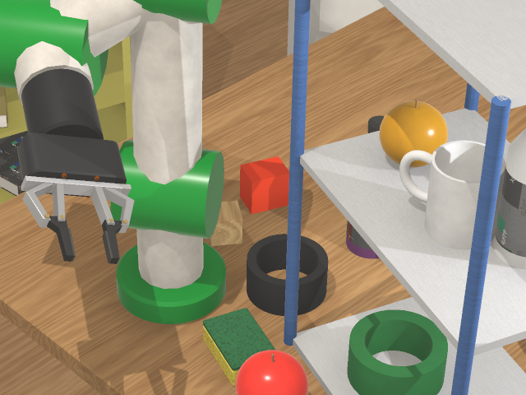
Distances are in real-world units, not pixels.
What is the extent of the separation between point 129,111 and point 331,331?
959 millimetres

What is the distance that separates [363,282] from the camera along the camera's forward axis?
66.75 inches

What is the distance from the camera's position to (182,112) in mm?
1490

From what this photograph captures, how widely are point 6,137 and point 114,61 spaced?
286 mm

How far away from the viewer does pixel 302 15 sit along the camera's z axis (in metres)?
1.338

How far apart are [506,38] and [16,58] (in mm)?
546

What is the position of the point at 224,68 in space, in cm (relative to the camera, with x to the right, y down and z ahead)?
(-10.1, -33.9, 360.3)

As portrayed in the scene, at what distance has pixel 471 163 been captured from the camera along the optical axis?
133.8cm

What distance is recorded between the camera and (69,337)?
63.28 inches

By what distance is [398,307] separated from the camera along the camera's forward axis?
164.5 centimetres

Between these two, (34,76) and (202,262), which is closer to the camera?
(34,76)

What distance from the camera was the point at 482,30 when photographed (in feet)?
3.724

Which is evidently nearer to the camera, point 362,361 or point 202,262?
point 362,361

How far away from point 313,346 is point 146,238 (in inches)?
9.11

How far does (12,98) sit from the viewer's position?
9.193 ft

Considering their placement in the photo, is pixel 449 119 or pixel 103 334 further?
pixel 103 334

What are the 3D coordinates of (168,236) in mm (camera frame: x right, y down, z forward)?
(-110, 45, 1580)
